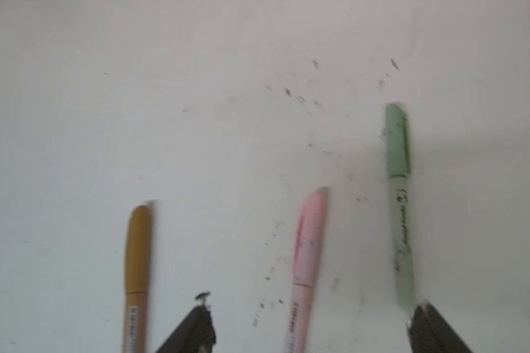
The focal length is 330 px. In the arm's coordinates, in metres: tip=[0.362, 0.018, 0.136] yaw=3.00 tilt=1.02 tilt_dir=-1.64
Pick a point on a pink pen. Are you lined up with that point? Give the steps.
Pink pen: pixel (308, 244)
Where the gripper would land if lowered vertically: (331, 338)
Offset right in the image ≈ -0.013 m
Offset up in the image ≈ 0.051 m
Image right, in the arm's axes = (cos(yaw), sin(yaw)) = (cos(3.00), sin(3.00)) = (-0.990, 0.141)
Image up, in the arm's axes = (-sin(yaw), cos(yaw)) = (-0.141, -0.990)
Move = offset right × image right + offset up × image up = -0.013 × (-0.990, 0.141) + 0.051 × (-0.141, -0.990) = (0.006, -0.052) m
Goal = tip + move = (0.362, 0.018) + (0.006, -0.052) = (0.368, -0.034) m
Length of the move = √(0.006² + (-0.052)²) = 0.052 m
Lined up (within 0.02 m)? 0.052 ≥ 0.02, so no
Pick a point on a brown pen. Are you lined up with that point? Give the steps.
Brown pen: pixel (140, 222)
Where the gripper would land if lowered vertically: (331, 338)
Offset right in the image ≈ -0.141 m
Offset up in the image ≈ 0.072 m
Image right, in the arm's axes = (cos(yaw), sin(yaw)) = (cos(3.00), sin(3.00)) = (-0.990, 0.141)
Image up, in the arm's axes = (-sin(yaw), cos(yaw)) = (-0.141, -0.990)
Move = offset right × image right + offset up × image up = -0.141 × (-0.990, 0.141) + 0.072 × (-0.141, -0.990) = (0.129, -0.091) m
Goal = tip + move = (0.362, 0.018) + (0.129, -0.091) = (0.491, -0.073) m
Length of the move = √(0.129² + (-0.091)²) = 0.158 m
Lined up (within 0.02 m)? 0.158 ≥ 0.02, so no
